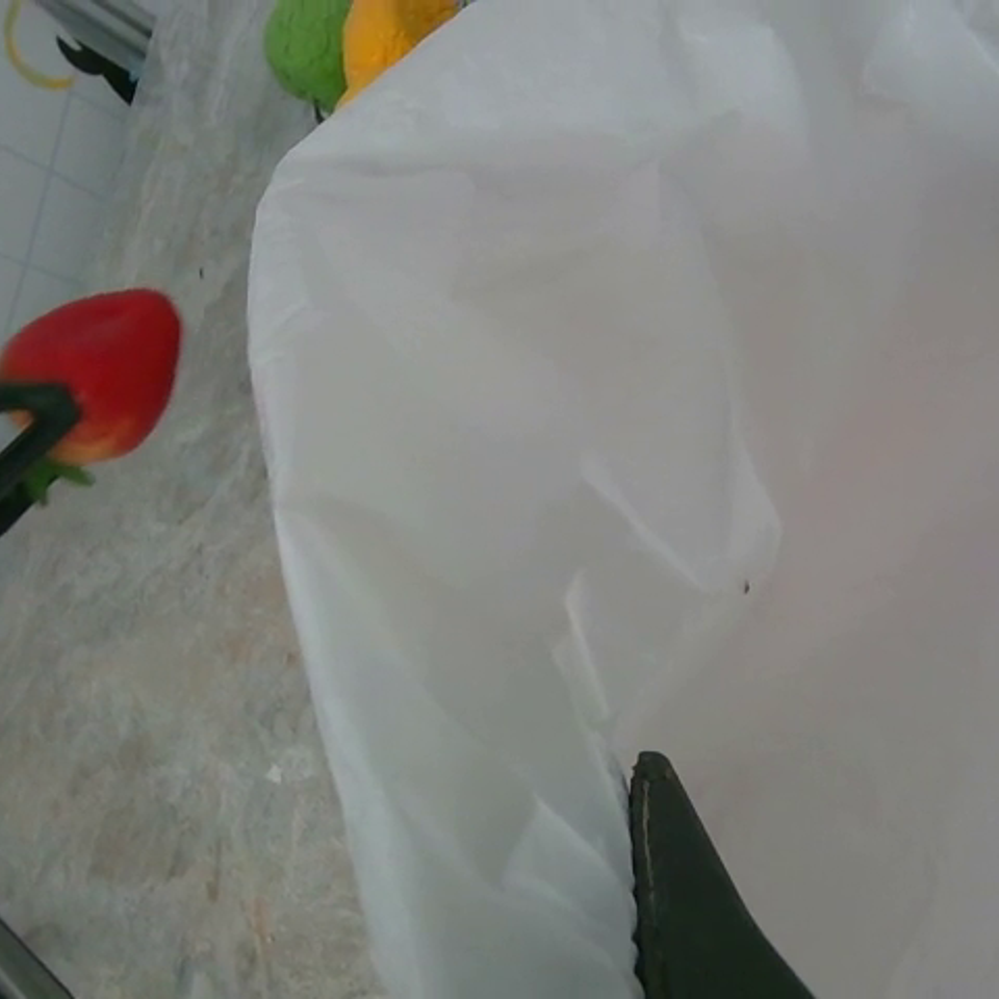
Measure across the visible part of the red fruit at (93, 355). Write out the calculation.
Real size ≈ 5.7 cm
Edge pixels: (61, 309), (148, 433)
Size in pixels = √((148 - 61)² + (433 - 309)²) = 151 px
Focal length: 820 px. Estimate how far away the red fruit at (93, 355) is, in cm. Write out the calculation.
Depth = focal length × real size / size in pixels = 820 × 5.7 / 151 = 31.0 cm
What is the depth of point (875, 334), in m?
0.26
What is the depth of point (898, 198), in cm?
25.7
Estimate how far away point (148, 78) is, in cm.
69.3
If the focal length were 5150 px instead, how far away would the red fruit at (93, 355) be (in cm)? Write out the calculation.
Depth = focal length × real size / size in pixels = 5150 × 5.7 / 151 = 194.4 cm
